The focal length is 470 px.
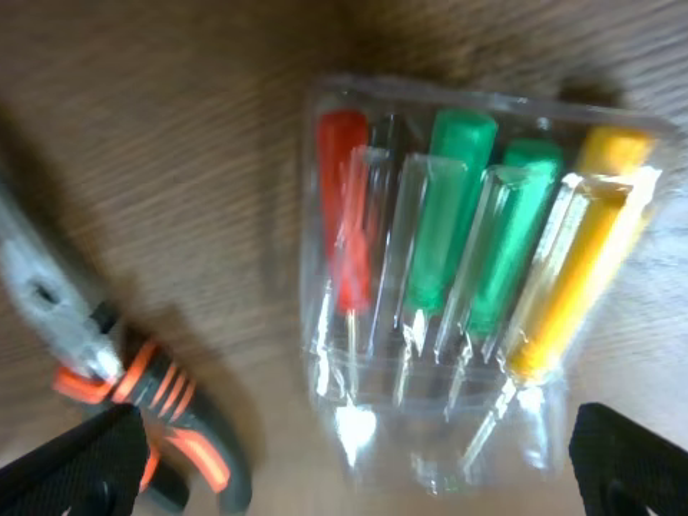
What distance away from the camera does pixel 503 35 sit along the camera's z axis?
9.4cm

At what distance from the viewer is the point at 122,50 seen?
0.339ft

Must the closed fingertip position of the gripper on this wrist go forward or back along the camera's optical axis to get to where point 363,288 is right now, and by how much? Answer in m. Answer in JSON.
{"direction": "forward", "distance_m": 0.036}

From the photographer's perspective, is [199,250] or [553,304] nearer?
[553,304]

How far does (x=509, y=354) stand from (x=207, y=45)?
0.11 meters

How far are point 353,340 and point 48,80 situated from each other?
10.6 centimetres

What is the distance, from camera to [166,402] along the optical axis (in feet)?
0.50

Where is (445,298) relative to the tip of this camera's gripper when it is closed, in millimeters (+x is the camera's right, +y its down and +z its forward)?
(26, -23, 31)

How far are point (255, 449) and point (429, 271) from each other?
0.12 m

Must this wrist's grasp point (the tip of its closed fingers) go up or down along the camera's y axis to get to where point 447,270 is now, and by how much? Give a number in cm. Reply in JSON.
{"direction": "up", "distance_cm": 3.1}

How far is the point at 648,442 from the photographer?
72 mm

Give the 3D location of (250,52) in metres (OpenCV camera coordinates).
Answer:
(-0.020, -0.045, 0.101)

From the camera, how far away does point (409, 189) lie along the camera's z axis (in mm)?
110

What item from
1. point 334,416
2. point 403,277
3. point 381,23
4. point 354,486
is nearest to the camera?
point 381,23

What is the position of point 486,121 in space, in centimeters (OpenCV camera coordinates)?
(3.1, -2.9, 9.9)

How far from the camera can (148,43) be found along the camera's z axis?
102mm

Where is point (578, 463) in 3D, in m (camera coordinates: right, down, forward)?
(0.047, 0.041, 0.092)

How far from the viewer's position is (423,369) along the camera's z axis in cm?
15.2

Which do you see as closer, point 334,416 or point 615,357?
point 615,357

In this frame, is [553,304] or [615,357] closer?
[553,304]

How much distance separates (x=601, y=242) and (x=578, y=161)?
1.9 centimetres

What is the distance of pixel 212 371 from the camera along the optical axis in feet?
0.54

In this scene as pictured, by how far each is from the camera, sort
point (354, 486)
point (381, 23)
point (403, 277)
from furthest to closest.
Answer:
point (354, 486)
point (403, 277)
point (381, 23)

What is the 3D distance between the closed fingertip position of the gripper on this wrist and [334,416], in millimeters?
80

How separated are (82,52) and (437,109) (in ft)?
0.27

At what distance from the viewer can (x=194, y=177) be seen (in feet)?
0.39

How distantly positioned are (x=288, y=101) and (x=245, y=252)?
0.150 ft
